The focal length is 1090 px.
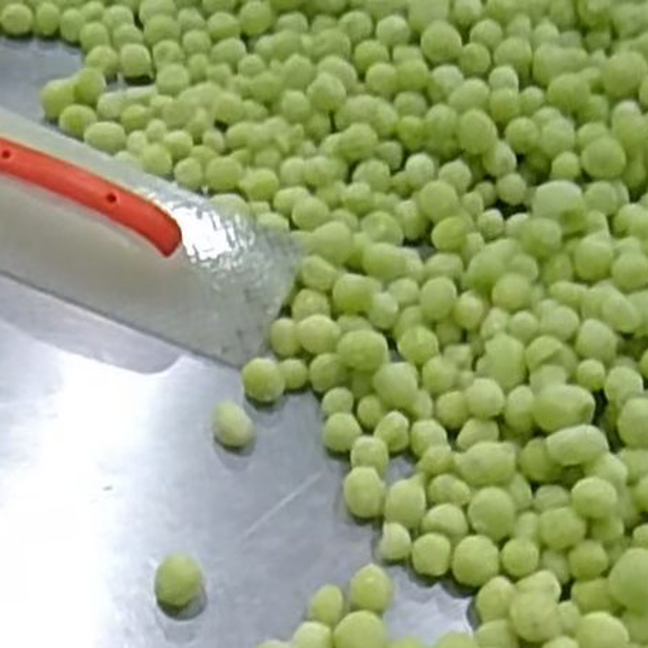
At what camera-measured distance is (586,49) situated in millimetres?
910

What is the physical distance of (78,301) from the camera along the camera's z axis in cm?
75.0

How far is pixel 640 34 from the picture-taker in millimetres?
886

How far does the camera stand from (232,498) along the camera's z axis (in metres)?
0.671

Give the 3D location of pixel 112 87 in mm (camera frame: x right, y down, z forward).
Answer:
(-165, -184, 865)

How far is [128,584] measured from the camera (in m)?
0.627

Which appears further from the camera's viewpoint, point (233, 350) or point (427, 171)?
point (427, 171)

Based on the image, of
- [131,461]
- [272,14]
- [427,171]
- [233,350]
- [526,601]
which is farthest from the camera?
[272,14]

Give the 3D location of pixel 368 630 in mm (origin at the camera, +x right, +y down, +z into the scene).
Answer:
(25, 174, 608)

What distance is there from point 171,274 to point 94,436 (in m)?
0.126

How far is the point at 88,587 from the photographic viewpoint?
62.5 centimetres

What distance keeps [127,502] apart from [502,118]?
1.365 feet

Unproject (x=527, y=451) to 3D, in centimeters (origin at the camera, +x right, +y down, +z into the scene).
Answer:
(12.8, 8.0, 67.8)

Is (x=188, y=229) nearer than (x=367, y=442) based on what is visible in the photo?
No

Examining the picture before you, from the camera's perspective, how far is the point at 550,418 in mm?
666

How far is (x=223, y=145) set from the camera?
2.760 ft

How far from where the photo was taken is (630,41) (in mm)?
888

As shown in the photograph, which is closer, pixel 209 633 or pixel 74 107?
pixel 209 633

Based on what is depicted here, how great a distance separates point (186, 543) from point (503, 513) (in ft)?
0.630

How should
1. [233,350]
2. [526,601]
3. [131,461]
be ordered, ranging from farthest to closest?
[233,350]
[131,461]
[526,601]

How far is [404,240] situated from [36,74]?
1.105 feet

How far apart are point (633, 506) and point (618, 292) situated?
0.146 meters

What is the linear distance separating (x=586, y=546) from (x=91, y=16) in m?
0.595
